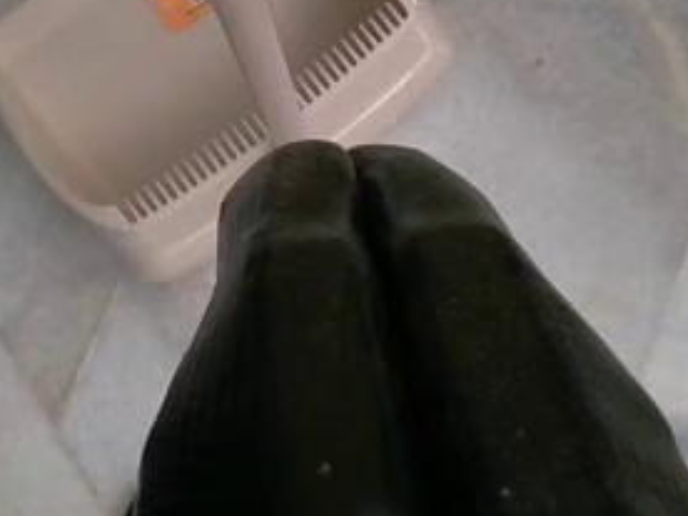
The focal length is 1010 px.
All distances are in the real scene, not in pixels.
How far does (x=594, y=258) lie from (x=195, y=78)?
276 millimetres

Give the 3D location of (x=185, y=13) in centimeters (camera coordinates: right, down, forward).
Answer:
(-10.4, -16.0, 64.6)

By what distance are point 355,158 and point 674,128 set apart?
23.84 inches

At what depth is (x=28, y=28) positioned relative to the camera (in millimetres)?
644

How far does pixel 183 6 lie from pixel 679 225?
0.344 meters

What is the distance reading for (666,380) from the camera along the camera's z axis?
643 mm

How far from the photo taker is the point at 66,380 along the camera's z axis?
25.09 inches

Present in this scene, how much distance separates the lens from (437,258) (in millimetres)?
73

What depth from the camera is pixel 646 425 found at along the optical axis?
2.69 inches

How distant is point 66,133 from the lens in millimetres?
640

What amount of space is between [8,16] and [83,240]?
0.160 meters

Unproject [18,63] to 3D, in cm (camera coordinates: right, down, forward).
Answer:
(-21.5, -12.8, 64.1)

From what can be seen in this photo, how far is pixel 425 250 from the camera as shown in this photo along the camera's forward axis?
0.242 ft

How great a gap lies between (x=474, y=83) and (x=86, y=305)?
0.288 m

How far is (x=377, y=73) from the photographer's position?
0.578 m

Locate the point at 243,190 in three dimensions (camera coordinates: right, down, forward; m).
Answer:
(-0.009, -0.006, 0.090)

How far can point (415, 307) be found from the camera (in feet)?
0.229
